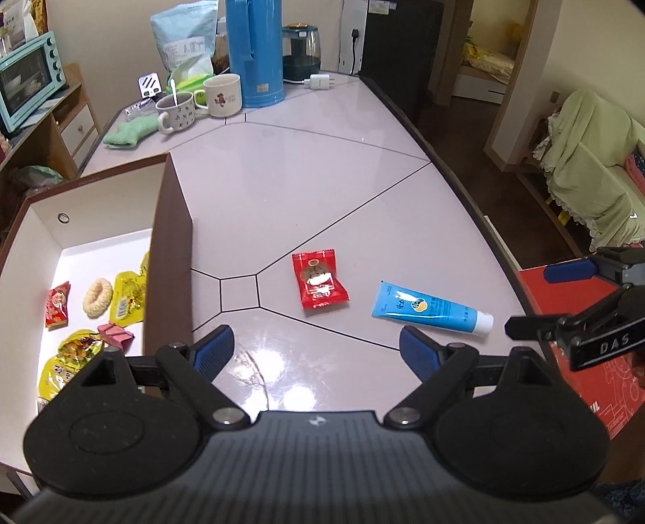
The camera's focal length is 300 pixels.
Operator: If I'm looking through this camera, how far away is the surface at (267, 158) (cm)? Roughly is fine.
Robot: 50
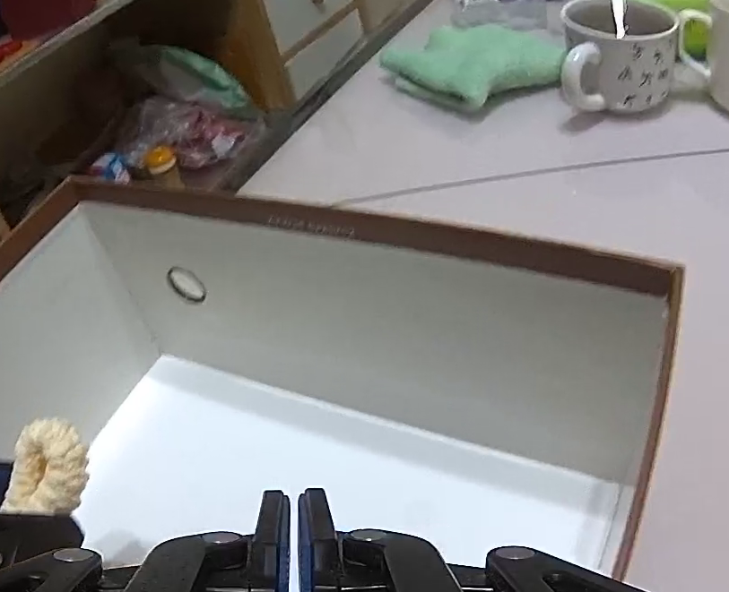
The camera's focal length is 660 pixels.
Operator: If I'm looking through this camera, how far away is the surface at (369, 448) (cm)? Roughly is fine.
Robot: 28
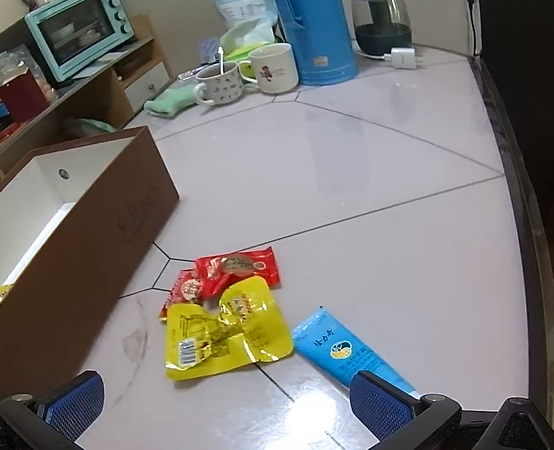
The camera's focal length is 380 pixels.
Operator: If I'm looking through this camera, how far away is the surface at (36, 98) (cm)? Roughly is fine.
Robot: 98
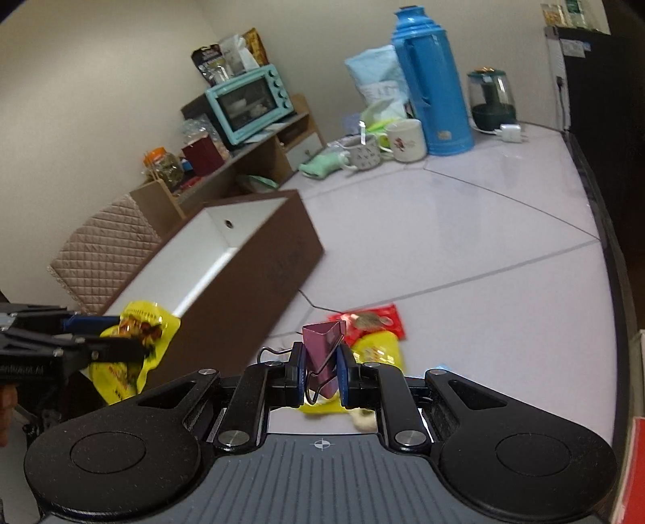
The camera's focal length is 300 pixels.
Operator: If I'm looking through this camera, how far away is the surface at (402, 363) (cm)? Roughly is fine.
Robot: 30
